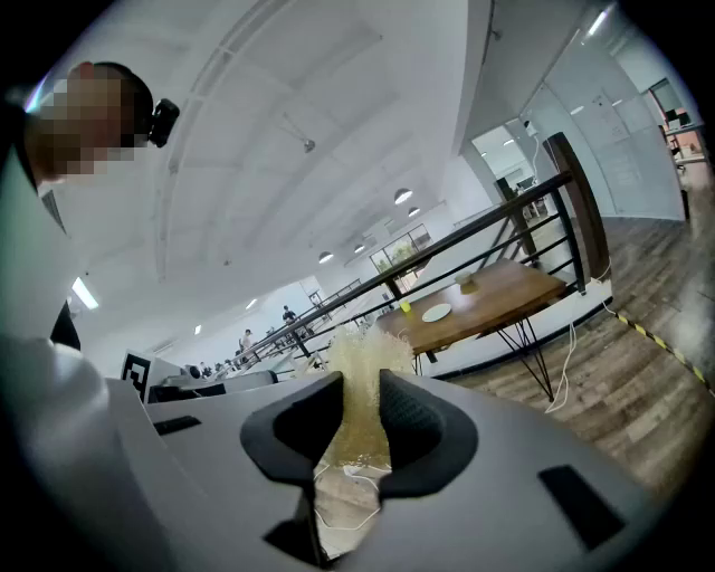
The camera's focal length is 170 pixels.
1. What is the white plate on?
The white plate is on the wooden table.
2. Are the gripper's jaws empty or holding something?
Holding something
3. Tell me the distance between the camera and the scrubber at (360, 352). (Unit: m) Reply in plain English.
Close to 0.11 m.
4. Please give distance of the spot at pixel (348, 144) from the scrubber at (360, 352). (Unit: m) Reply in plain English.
4.30 m
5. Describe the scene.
A gripper is in the foreground of a large, bright indoor space with a high white ceiling and hanging lamps. Beyond it are a wooden table by a dark railing and a wood-look floor with a strip of yellow and black tape. A person wearing something on their head is at the upper left, and more people are far in the background.
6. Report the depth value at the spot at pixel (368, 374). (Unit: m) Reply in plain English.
That's 0.11 m.
